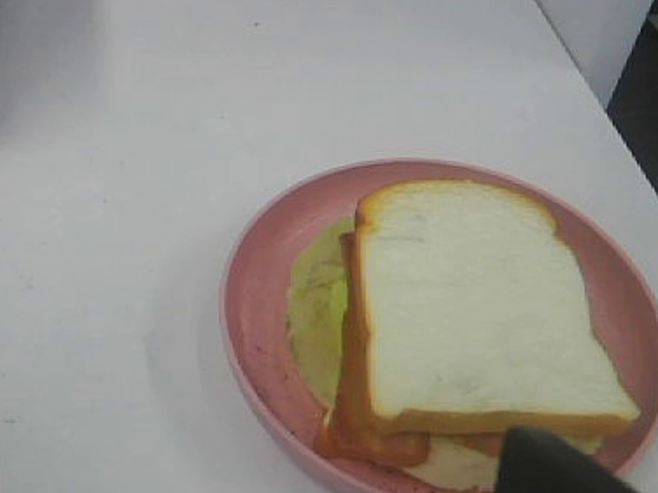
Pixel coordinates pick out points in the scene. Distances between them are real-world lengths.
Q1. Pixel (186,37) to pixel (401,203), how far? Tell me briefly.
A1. About 25.2 cm apart.

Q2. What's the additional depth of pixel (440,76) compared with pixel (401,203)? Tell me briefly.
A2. Depth difference is 16.6 cm.

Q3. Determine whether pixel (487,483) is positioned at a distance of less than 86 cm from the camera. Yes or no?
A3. yes

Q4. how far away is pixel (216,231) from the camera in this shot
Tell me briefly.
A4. It's roughly 48.2 cm from the lens.

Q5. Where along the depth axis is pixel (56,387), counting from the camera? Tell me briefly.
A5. Roughly 40.5 cm from the viewpoint.

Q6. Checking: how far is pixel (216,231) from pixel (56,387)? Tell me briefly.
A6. My estimate is 12.7 cm.

